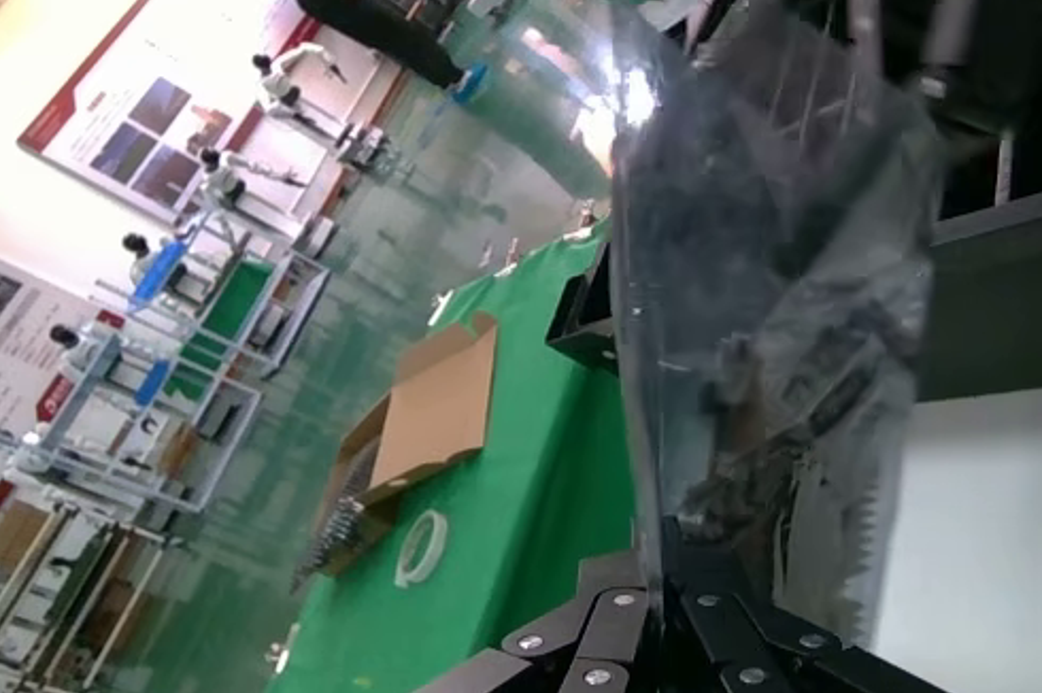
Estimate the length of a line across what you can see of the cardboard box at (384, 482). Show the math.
True size ≈ 43.9 cm
Endpoints: (323, 572), (496, 322)
Apparent size = √((496 - 323)² + (572 - 322)²) = 304 px
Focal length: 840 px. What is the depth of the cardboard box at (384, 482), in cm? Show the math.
Depth = focal length × true size / apparent size = 840 × 43.9 / 304 = 121.3 cm
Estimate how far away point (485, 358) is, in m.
1.181
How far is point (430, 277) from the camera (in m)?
4.514
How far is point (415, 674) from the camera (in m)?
0.893
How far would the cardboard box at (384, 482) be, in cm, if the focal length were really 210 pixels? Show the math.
Depth = focal length × true size / apparent size = 210 × 43.9 / 304 = 30.3 cm
